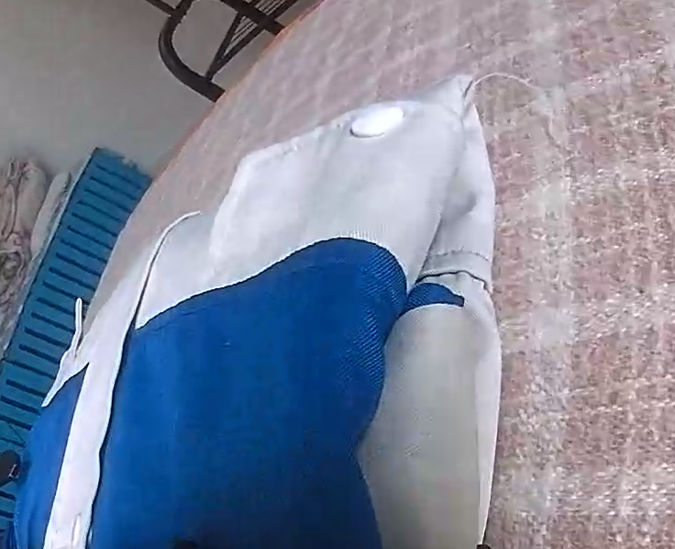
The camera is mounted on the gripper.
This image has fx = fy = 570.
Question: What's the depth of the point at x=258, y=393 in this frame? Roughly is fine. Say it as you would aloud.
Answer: five inches

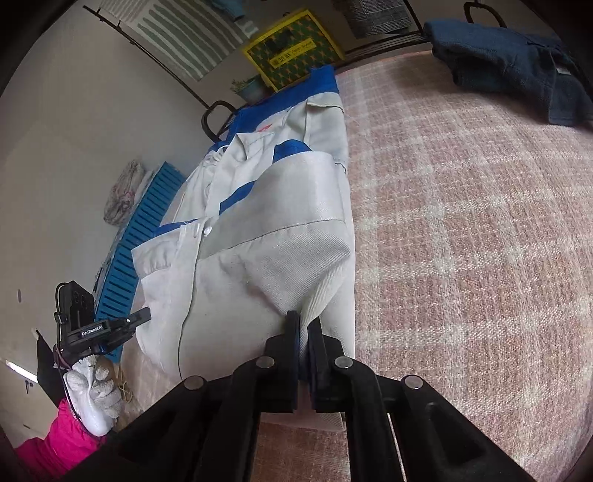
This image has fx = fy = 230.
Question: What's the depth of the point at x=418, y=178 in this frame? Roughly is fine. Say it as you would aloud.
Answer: six inches

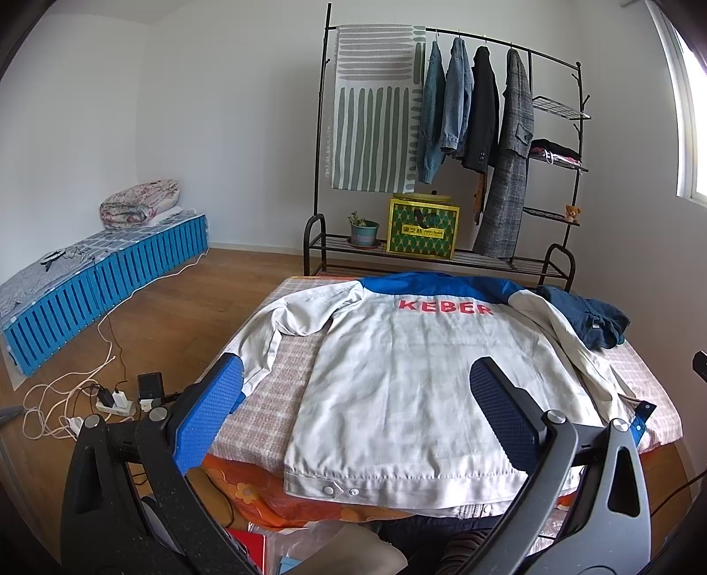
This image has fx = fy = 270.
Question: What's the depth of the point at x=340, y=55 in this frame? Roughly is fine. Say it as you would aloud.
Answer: forty-one inches

